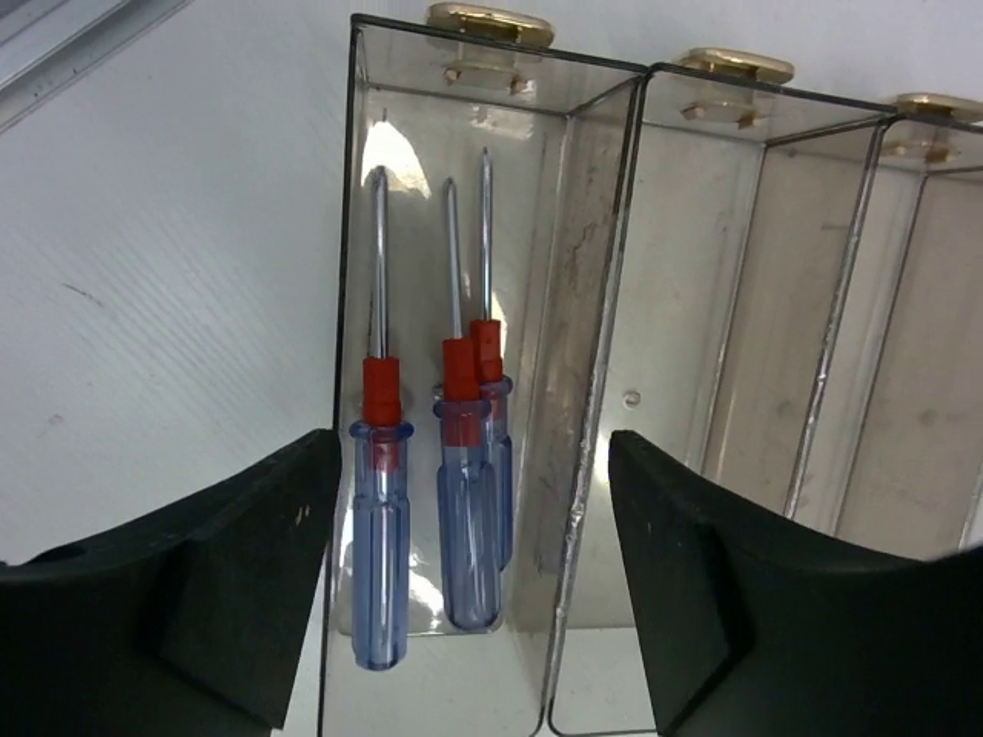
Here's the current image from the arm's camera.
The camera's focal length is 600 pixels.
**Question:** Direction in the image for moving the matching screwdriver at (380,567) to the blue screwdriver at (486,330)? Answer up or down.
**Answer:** up

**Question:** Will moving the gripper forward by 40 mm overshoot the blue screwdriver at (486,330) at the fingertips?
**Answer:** Nope.

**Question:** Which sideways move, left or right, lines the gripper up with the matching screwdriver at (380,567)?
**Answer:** left

